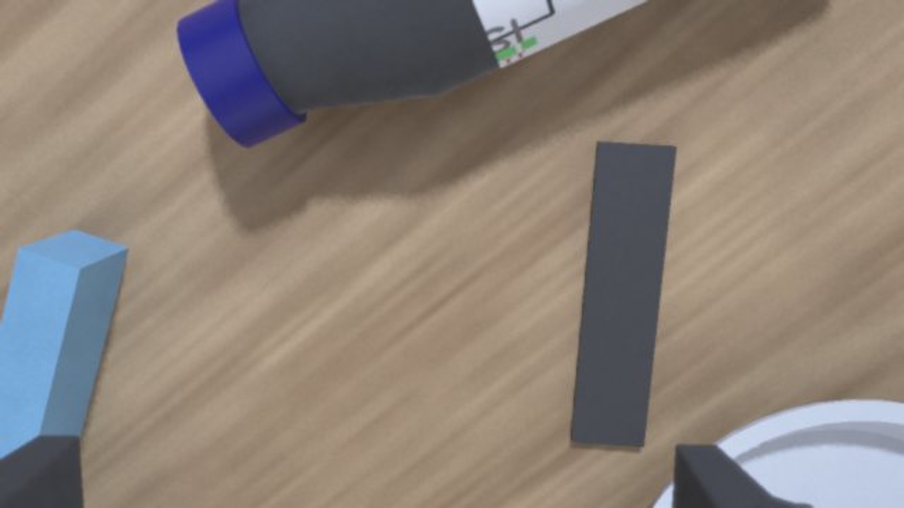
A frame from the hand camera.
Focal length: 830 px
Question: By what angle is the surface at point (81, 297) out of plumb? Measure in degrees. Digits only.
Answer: 0

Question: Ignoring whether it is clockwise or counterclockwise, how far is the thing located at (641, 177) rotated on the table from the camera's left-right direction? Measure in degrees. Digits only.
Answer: 87

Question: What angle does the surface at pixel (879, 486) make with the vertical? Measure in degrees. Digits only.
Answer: 90

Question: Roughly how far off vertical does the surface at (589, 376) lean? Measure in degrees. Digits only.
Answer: 90

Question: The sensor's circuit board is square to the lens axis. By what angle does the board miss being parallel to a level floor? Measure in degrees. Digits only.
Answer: 12

